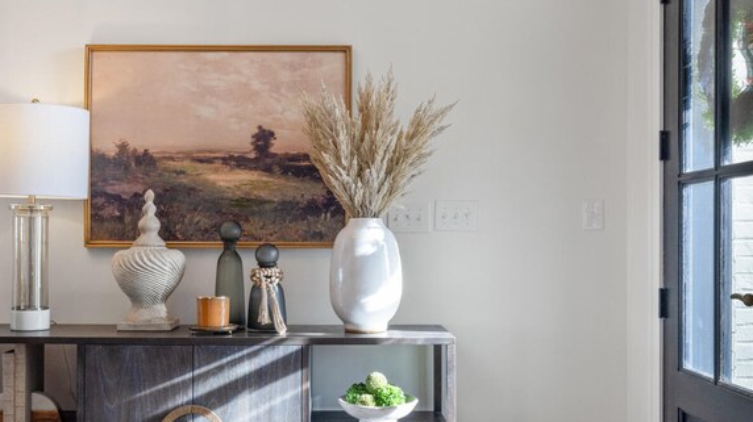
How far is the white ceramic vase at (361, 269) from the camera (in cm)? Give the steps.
Edges: (365, 218), (365, 334)
Physical size ≈ 37.6 cm
Size in pixels = 334 - 218 = 116 px
Focal length ≈ 910 px
Depth = focal length · physical size / size in pixels = 910 · 37.6 / 116 = 295.0 cm
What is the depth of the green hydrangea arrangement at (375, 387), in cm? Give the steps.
Edges: (344, 395), (408, 399)
Physical size ≈ 20.8 cm
Size in pixels = √((408 - 344)² + (399 - 395)²) = 64 px
Depth = focal length · physical size / size in pixels = 910 · 20.8 / 64 = 295.8 cm
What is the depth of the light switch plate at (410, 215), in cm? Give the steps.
Edges: (387, 217), (432, 217)
Physical size ≈ 16.4 cm
Size in pixels = 432 - 387 = 45 px
Depth = focal length · physical size / size in pixels = 910 · 16.4 / 45 = 331.6 cm
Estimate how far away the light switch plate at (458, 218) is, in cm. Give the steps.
Edges: (434, 216), (477, 216)
Physical size ≈ 15.8 cm
Size in pixels = 477 - 434 = 43 px
Depth = focal length · physical size / size in pixels = 910 · 15.8 / 43 = 334.4 cm
